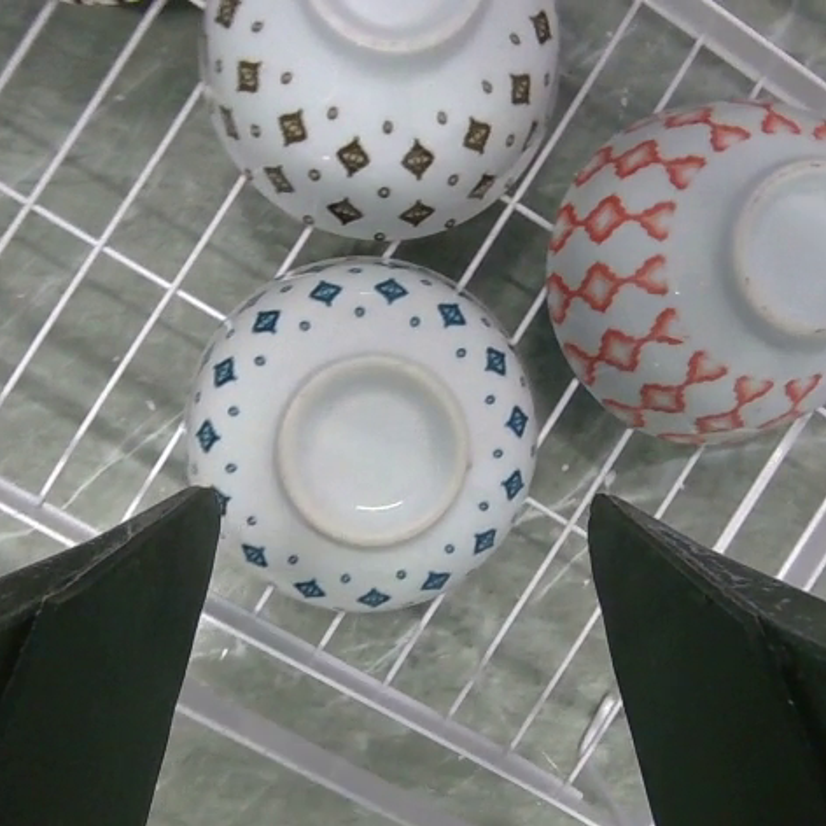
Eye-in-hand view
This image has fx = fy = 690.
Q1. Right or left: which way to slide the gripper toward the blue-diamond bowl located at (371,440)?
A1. left

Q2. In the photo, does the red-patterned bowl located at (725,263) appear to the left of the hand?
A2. No.

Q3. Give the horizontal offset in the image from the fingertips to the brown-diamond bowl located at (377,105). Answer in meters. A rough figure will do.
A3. 0.01 to the left

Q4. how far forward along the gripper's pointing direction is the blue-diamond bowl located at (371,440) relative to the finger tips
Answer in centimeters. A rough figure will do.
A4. 3

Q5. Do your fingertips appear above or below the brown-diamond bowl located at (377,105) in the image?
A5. Below.

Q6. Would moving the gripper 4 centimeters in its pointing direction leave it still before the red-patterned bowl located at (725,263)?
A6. Yes.

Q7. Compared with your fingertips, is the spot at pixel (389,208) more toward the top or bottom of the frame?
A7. Top.

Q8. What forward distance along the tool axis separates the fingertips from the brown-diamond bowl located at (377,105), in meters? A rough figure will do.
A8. 0.10

